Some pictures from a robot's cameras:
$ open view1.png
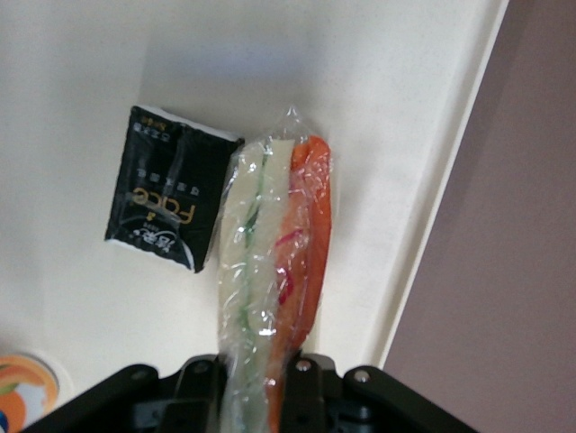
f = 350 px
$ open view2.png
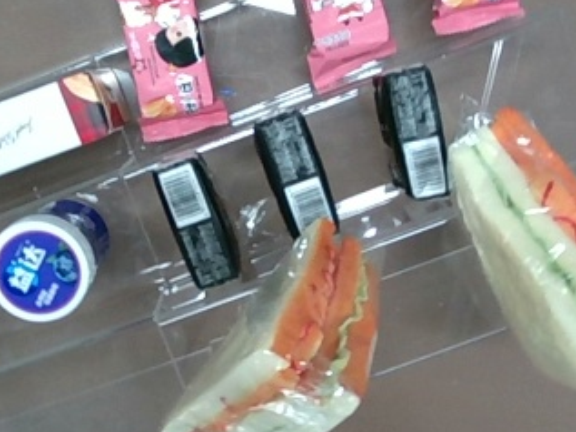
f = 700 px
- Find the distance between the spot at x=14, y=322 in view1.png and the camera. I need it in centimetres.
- 22.6 cm.
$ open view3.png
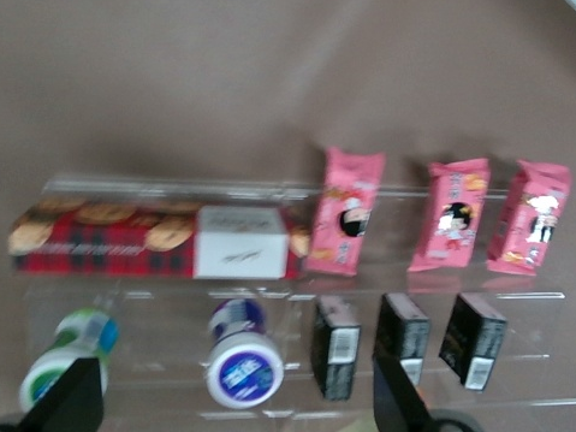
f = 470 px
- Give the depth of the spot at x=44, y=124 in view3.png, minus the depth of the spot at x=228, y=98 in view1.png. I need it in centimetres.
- 25.1 cm.
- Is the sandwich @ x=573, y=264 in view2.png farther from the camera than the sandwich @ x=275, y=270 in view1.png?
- Yep.
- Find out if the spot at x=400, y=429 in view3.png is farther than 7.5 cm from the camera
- Yep.
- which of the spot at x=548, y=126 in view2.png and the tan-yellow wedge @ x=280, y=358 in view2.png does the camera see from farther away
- The spot at x=548, y=126 in view2.png.
